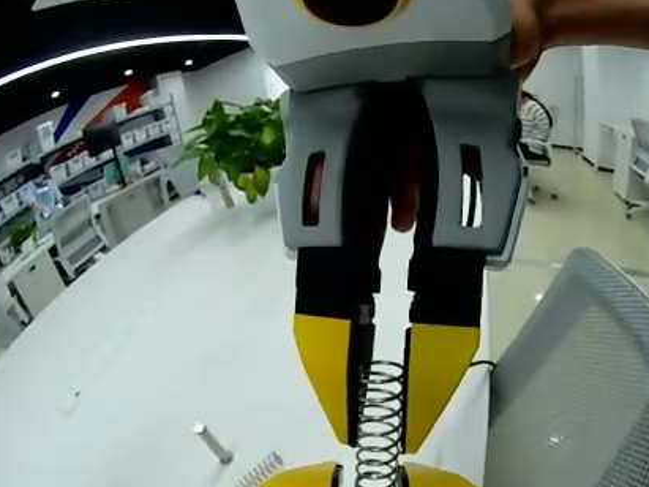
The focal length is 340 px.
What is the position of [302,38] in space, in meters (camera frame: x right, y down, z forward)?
(-0.009, -0.061, 0.086)

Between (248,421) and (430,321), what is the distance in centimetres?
29.6

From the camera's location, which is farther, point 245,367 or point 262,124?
point 262,124

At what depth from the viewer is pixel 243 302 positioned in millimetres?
524

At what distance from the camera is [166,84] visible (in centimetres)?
593.3

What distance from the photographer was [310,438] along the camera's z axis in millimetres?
279

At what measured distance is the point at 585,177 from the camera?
10.354 ft

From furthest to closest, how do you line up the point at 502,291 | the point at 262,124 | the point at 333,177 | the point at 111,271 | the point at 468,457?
1. the point at 502,291
2. the point at 111,271
3. the point at 262,124
4. the point at 468,457
5. the point at 333,177

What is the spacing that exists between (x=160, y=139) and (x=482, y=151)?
6.990m

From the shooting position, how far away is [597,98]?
2.977m

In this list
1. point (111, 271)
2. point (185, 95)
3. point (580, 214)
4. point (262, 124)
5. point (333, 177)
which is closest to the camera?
point (333, 177)

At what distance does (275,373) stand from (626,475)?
0.364 m

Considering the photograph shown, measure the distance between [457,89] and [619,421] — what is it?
0.229 metres

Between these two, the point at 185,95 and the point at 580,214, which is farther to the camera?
the point at 185,95

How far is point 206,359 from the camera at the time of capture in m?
0.419

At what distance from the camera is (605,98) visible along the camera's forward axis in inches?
113.61

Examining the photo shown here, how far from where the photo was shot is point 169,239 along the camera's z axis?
3.114ft

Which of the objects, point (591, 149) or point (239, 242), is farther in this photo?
point (591, 149)

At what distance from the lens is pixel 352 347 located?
10.1cm

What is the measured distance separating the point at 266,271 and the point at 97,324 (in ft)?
1.334

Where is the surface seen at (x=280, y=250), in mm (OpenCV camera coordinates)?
(-90, 13, 675)

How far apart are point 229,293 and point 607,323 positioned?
0.540 metres

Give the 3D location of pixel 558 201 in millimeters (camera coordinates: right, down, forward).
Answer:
(2150, -507, 2587)
